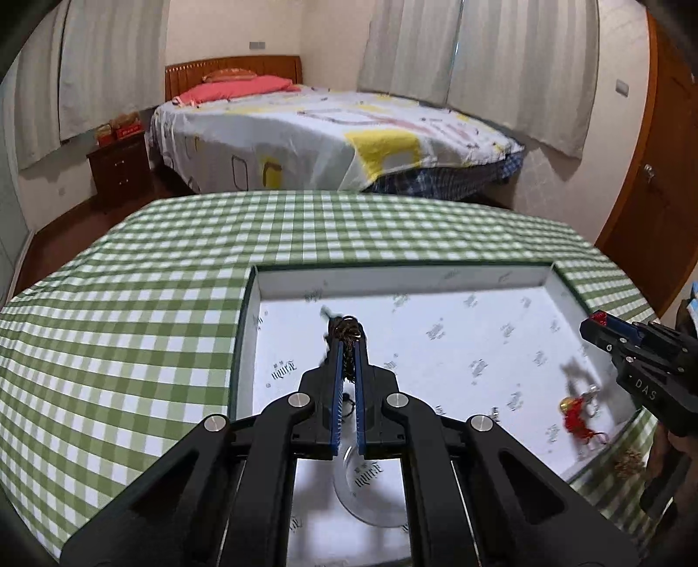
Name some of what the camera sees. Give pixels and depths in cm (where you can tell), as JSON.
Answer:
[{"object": "nightstand", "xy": [120, 168]}, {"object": "wooden door", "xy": [654, 174]}, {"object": "dark braided cord bracelet", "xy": [347, 331]}, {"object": "cloth", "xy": [130, 305], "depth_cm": 19.9}, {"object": "bed", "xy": [331, 134], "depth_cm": 43.6}, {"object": "shallow white box", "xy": [471, 272], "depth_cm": 24.3}]

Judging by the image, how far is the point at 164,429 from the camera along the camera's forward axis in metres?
0.13

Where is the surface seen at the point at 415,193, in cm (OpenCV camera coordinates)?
(15.7, -20.4, 58.9)

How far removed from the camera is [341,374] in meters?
0.10

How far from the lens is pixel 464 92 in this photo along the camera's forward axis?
4.152ft

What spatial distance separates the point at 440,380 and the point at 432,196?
57.0 cm

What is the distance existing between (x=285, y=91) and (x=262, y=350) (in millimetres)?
2155

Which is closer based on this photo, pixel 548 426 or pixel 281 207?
pixel 548 426

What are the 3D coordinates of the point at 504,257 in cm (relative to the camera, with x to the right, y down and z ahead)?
(21.3, -3.2, 32.4)

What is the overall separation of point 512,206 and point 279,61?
2.41 metres

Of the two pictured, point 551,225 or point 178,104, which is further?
point 178,104

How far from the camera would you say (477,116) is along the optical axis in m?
1.28

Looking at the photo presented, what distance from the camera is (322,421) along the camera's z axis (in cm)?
7.3

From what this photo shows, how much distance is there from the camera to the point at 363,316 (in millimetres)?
219

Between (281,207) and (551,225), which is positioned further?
(551,225)

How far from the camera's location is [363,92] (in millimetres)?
1733

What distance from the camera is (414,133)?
53.3cm

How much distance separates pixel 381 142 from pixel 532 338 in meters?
0.43
